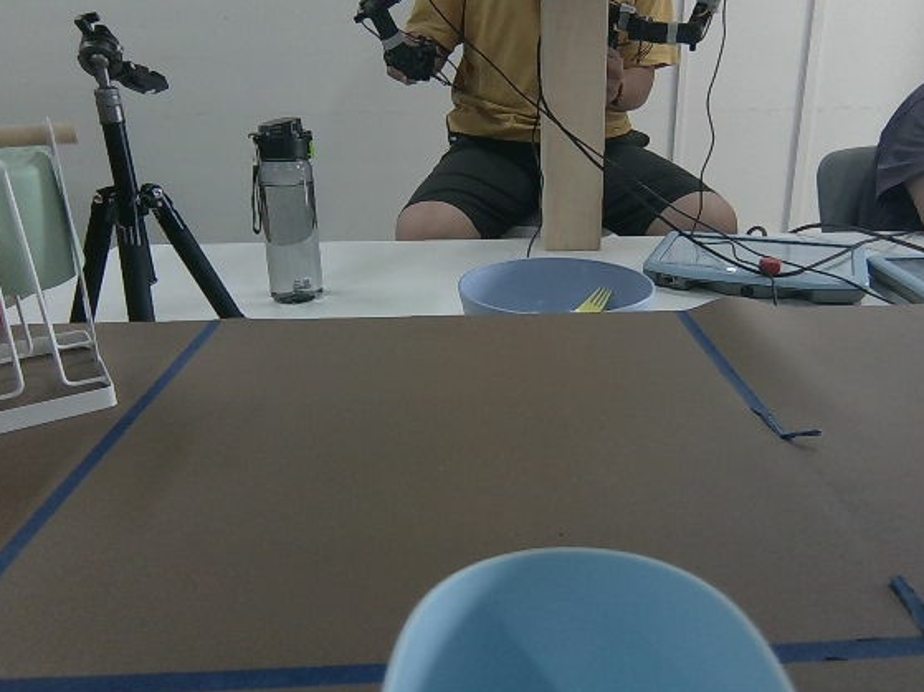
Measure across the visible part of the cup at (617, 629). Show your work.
Physical size ≈ 8.1 cm
Edge pixels: (404, 629), (756, 629)
Size in pixels = 756 − 404 = 352 px
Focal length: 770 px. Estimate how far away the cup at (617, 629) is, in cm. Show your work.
Depth = focal length × physical size / size in pixels = 770 × 8.1 / 352 = 17.7 cm
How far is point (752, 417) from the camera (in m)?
0.49
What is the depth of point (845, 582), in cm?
34.0
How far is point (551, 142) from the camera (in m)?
1.21
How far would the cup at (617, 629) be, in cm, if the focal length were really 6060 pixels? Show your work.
Depth = focal length × physical size / size in pixels = 6060 × 8.1 / 352 = 139.4 cm
